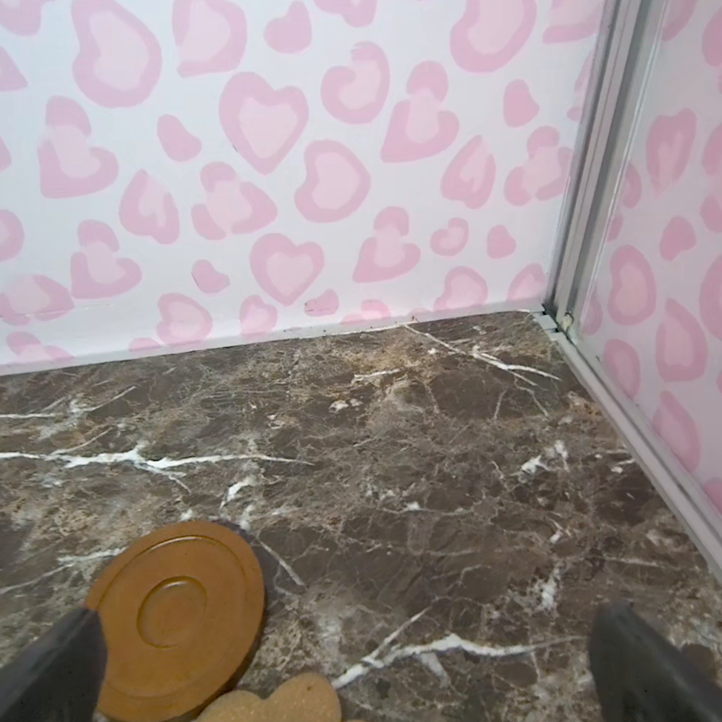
Do you know how far the fingertips are from the round orange woven-rattan coaster at (178,596)? [mm] Number only.
Answer:
249
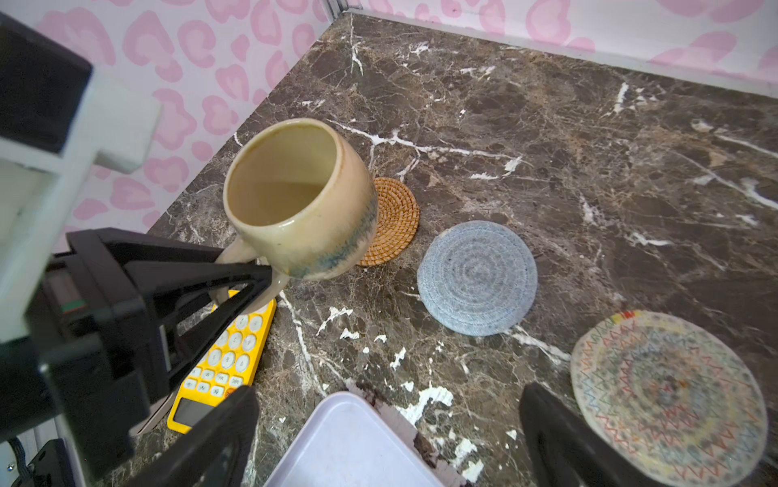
Do you know how far the fingertips are from the yellow calculator? [mm] Number only.
Answer:
270
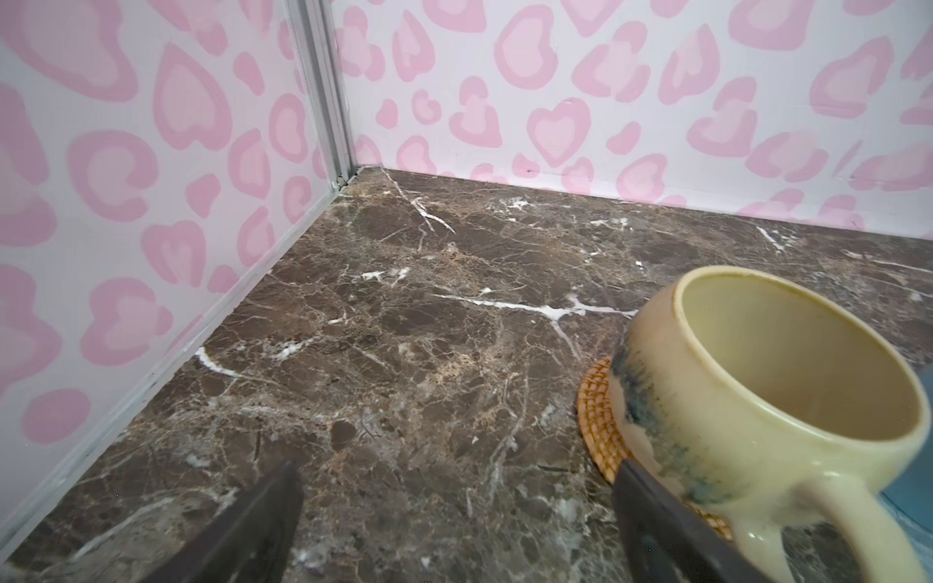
Do you know how far the fingertips are from the rounded beige-yellow mug? [mm] Number only.
Answer:
174
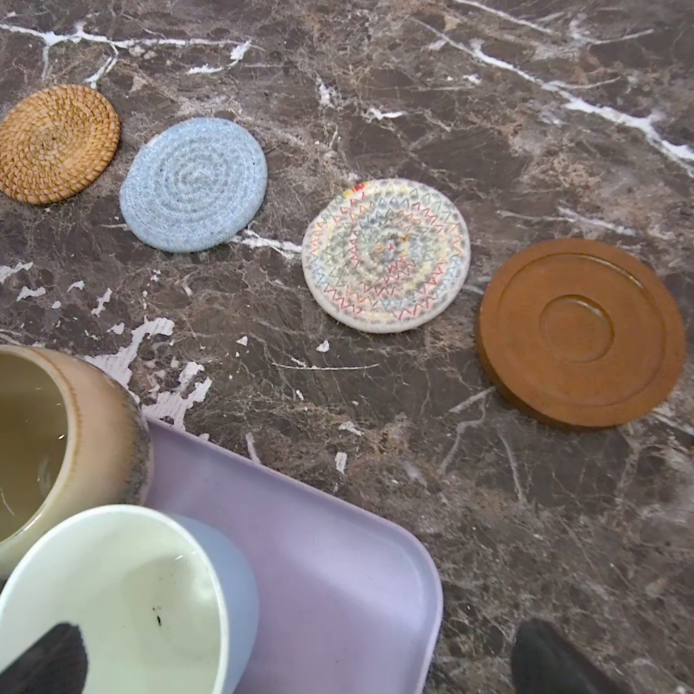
Do you know how far the fingertips are from the brown disc at (578,331)? [mm] Number only.
Answer:
247
